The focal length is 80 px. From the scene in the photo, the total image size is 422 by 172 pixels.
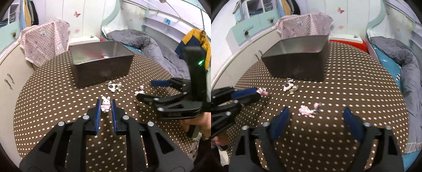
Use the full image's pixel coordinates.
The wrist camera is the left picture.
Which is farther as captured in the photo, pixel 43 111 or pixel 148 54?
pixel 148 54

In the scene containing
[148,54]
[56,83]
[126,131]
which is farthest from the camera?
[148,54]

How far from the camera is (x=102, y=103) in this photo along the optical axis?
5.11 inches

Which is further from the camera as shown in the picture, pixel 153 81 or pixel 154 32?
pixel 154 32

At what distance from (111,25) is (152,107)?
5.845 ft

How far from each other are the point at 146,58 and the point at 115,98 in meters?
0.268

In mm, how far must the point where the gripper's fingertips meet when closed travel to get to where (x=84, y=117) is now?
60

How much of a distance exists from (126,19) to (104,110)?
200.8 cm

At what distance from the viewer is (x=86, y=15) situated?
1113mm

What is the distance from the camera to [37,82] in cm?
17.3

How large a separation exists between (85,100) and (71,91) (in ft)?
0.139

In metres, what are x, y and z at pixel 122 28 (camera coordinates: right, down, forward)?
(0.383, -1.217, 1.567)

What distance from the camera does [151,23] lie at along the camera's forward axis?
1.372 meters

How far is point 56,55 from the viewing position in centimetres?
27.3

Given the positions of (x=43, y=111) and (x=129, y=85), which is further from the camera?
(x=129, y=85)

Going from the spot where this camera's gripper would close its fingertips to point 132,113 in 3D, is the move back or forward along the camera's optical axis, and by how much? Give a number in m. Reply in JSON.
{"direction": "forward", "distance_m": 0.021}

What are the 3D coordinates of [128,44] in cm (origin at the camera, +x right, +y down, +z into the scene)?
(33.9, -57.0, 110.9)

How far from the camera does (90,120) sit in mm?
74

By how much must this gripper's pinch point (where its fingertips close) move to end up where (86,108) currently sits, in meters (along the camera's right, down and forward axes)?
(-0.037, 0.017, 0.020)

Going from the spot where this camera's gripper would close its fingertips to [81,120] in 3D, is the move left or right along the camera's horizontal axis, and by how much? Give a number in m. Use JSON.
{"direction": "left", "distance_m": 0.023}

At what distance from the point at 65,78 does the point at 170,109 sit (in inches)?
9.35

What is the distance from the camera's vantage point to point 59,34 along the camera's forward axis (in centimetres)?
65.7

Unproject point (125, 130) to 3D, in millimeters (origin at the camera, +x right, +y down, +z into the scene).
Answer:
(18, 44, 64)

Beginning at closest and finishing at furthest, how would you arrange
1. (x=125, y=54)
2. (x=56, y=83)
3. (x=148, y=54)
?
(x=56, y=83)
(x=125, y=54)
(x=148, y=54)

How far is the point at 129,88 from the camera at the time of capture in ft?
0.649

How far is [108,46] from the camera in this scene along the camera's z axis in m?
0.235

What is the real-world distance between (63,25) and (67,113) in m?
1.279
